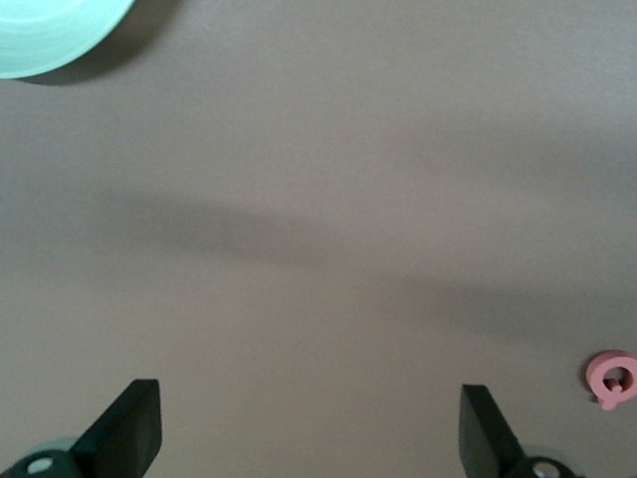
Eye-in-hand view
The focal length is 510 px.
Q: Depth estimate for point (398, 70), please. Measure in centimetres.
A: Approximately 26.5 cm.
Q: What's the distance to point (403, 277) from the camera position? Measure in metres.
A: 0.306 m from the camera.
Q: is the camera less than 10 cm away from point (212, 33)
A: No.
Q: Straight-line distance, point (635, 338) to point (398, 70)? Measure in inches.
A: 8.4 in
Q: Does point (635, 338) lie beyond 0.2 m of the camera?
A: Yes.
